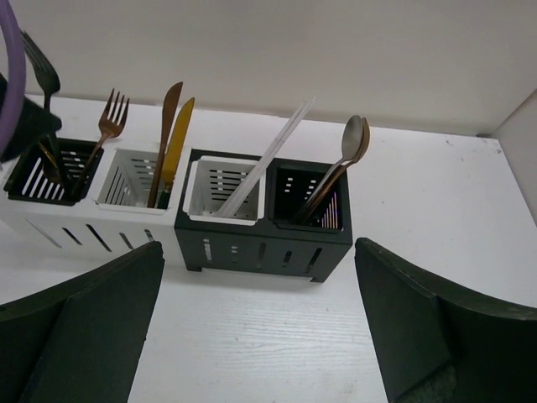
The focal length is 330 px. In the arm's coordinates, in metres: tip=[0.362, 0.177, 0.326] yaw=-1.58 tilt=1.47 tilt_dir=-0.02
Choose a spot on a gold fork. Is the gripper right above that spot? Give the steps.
Gold fork: at (112, 121)
Where the gripper would land: (244, 360)
Gap right in the image ≈ -0.159 m
Gap up in the image ≈ 0.219 m
Image right, in the arm's axes = (cos(yaw), sin(yaw)) = (cos(-1.58), sin(-1.58)) = (-0.009, -1.000)
Image up, in the arm's axes = (-sin(yaw), cos(yaw)) = (1.000, -0.009)
Move = gap right × image right + gap up × image up = -0.159 × (-0.009, -1.000) + 0.219 × (1.000, -0.009) = (0.220, 0.157) m
New position = tip + move = (0.362, 0.177) + (0.220, 0.157) = (0.582, 0.334) m
Distance to move = √(0.220² + 0.157²) = 0.270 m
Lined up (within 0.02 m)? 0.270 ≥ 0.02, so no
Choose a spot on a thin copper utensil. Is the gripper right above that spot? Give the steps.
Thin copper utensil: at (174, 92)
Where the gripper would land: (244, 360)
Gap right in the image ≈ -0.087 m
Gap up in the image ≈ 0.226 m
Image right, in the arm's axes = (cos(yaw), sin(yaw)) = (cos(-1.58), sin(-1.58)) = (-0.009, -1.000)
Image up, in the arm's axes = (-sin(yaw), cos(yaw)) = (1.000, -0.009)
Move = gap right × image right + gap up × image up = -0.087 × (-0.009, -1.000) + 0.226 × (1.000, -0.009) = (0.227, 0.085) m
New position = tip + move = (0.362, 0.177) + (0.227, 0.085) = (0.589, 0.262) m
Distance to move = √(0.227² + 0.085²) = 0.242 m
Lined up (within 0.02 m)? 0.242 ≥ 0.02, so no
